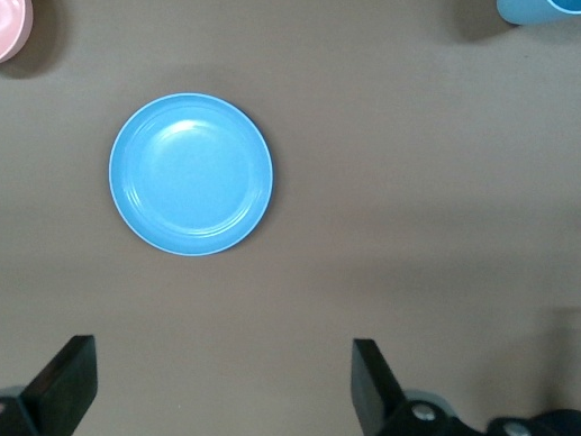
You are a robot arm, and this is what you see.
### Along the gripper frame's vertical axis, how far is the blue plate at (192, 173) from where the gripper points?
1.4 in up

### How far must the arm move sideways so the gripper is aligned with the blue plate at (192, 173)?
2.6 in left

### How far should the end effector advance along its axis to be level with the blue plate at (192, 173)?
about 15.2 in

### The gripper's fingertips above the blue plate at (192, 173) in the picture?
no

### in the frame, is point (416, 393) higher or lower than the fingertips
lower

